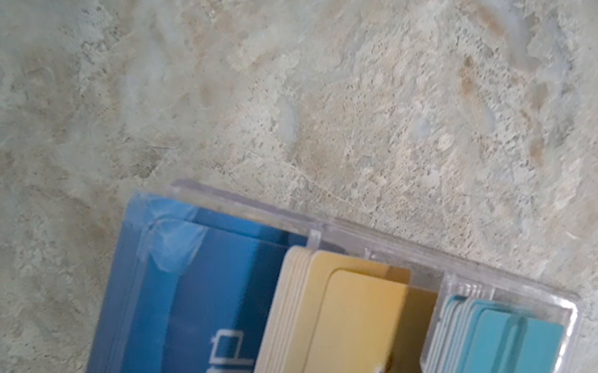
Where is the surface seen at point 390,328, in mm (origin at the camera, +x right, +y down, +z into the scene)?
(24, 35, 111)

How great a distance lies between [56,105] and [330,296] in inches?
5.85

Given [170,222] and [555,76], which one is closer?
[170,222]

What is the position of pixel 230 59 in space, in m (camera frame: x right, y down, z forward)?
(-0.023, -0.042, 0.182)

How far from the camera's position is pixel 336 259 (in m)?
0.100

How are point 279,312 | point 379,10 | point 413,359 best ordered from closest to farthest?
point 279,312 → point 413,359 → point 379,10

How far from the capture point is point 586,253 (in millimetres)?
137

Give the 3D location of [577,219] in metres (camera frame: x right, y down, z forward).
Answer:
(0.095, 0.010, 0.140)

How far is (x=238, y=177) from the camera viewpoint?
17.6 centimetres

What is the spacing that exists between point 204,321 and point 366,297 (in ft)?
0.124

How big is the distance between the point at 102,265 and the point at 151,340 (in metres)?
0.096

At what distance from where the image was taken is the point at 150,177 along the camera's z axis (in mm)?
186

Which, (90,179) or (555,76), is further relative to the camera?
(90,179)

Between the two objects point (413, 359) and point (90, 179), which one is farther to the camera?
point (90, 179)

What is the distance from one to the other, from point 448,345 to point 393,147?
0.259ft

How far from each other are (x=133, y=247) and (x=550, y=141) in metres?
0.131

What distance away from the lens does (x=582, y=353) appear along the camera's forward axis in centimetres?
13.4

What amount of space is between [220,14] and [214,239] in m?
0.106

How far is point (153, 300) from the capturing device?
101 mm

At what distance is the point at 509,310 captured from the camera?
0.355 feet

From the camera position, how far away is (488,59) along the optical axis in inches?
6.11

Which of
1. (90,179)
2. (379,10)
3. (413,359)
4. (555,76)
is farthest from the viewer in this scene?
(90,179)

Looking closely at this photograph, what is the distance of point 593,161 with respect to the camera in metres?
0.141
